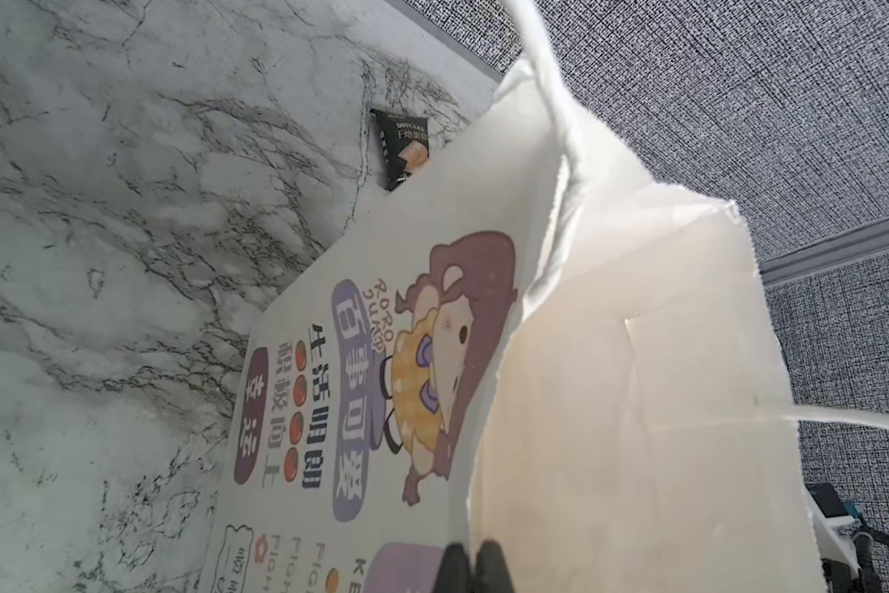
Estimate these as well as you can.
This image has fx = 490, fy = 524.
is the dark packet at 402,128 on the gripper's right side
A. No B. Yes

A

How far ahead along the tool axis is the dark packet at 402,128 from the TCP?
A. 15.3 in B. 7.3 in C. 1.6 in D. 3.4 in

A

